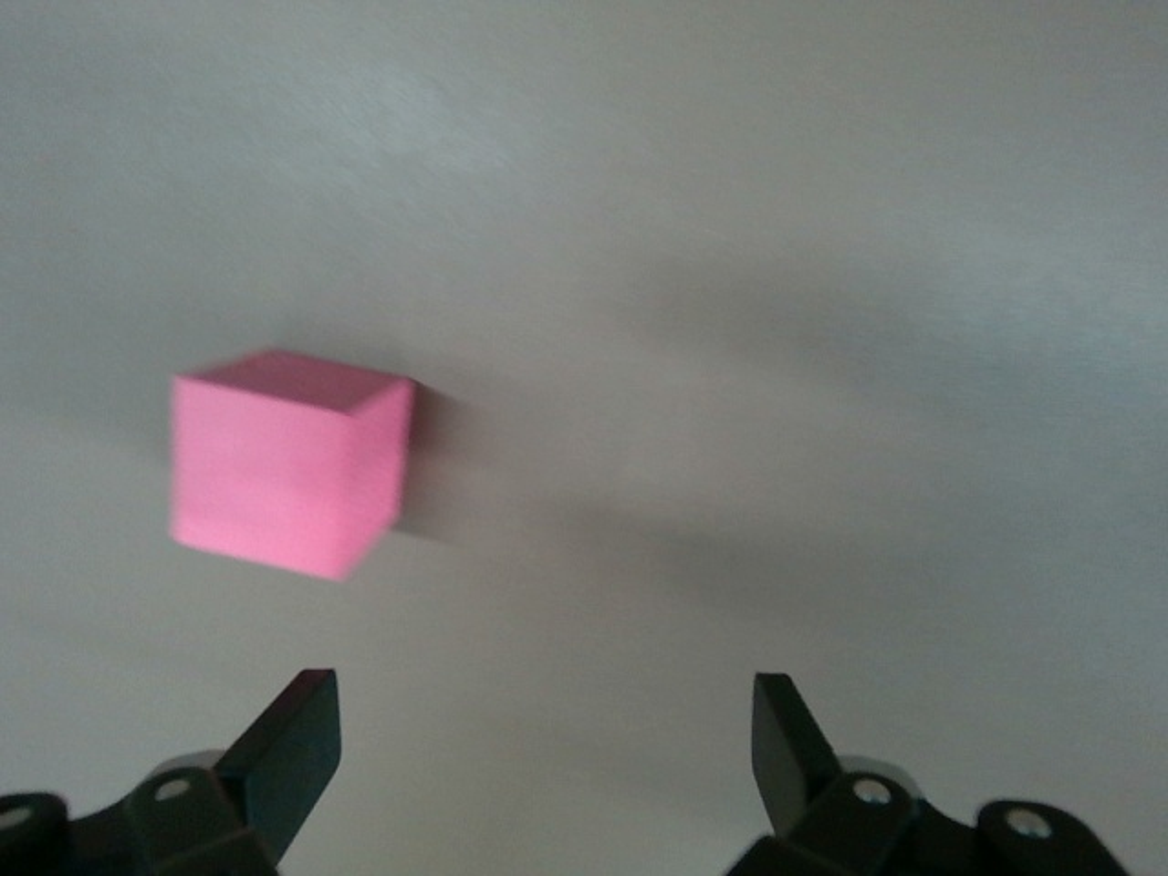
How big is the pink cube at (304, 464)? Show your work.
Physical size ≈ 8.5 cm
Endpoints: (173, 435), (402, 486)
Size in pixels = √((402 - 173)² + (486 - 435)²) = 235 px
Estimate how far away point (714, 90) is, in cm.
24.3
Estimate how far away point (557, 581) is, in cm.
30.1
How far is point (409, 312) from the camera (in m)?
0.273
